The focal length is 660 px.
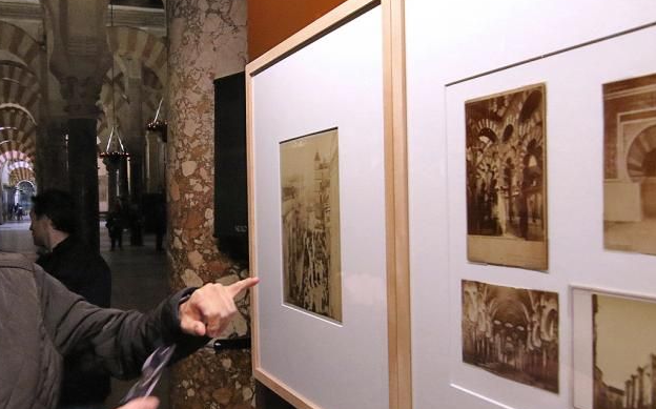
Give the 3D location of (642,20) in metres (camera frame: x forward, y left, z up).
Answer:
(0.74, -0.31, 0.18)

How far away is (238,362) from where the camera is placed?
8.03ft

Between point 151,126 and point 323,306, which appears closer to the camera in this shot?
point 323,306

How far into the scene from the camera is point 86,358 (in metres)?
1.65

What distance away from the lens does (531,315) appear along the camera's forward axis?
0.89m

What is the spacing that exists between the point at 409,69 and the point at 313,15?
0.53 meters

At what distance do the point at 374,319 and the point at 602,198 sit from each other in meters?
0.54

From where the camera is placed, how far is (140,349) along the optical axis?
5.07 ft

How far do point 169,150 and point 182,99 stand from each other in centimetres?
20

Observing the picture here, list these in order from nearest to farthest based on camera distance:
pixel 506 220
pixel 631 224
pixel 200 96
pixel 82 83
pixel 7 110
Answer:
pixel 631 224
pixel 506 220
pixel 200 96
pixel 82 83
pixel 7 110

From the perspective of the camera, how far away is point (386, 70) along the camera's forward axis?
3.79 ft

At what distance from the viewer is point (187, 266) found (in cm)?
242

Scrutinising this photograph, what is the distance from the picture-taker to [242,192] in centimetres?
208

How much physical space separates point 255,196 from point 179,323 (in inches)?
17.1

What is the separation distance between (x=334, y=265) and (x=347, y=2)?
1.66ft

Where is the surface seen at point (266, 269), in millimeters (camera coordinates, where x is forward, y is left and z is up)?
(1699, 162, -169)

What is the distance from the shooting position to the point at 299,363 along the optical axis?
5.07ft

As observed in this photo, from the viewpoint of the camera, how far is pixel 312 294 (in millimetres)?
1465

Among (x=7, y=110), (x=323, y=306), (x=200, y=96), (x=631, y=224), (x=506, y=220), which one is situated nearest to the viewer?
(x=631, y=224)

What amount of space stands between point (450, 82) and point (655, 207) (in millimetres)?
368

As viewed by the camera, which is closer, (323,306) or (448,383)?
(448,383)

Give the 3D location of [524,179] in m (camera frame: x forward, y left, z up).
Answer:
(0.90, -0.24, 0.03)

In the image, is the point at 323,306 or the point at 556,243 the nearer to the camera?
the point at 556,243
